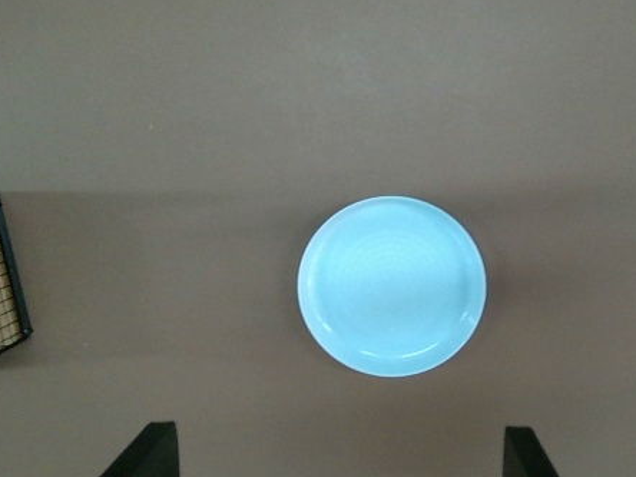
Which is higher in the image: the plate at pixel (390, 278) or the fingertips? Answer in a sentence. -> In the image, the plate at pixel (390, 278) appears higher than the fingertips.
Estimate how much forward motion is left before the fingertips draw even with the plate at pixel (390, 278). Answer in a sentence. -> The along-axis distance from the fingertips to the plate at pixel (390, 278) works out to 39.3 cm.
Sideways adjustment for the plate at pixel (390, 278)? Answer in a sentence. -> The side-to-side move that centers the gripper on the plate at pixel (390, 278) is 2.2 cm right.
